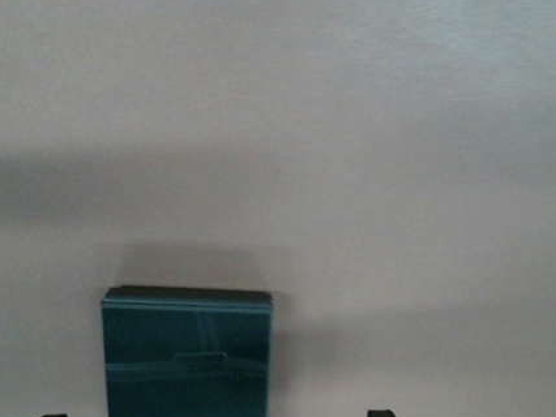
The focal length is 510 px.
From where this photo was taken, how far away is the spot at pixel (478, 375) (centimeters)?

22.7 centimeters

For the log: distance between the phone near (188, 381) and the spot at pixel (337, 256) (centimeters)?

8.2 centimeters

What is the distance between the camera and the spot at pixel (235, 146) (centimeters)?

20.5 centimeters

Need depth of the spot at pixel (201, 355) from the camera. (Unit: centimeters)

20.6 centimeters

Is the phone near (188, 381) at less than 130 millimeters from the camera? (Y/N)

N

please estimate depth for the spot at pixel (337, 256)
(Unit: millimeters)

215 millimeters

